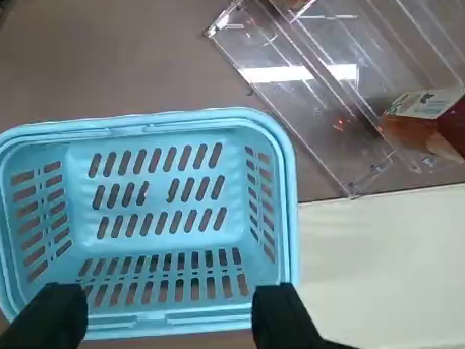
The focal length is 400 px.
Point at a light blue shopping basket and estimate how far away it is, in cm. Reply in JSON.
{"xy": [164, 211], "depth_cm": 58.1}
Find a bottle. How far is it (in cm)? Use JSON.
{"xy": [462, 124], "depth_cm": 34.8}
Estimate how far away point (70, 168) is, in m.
0.567
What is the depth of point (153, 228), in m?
0.586
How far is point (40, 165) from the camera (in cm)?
48.8
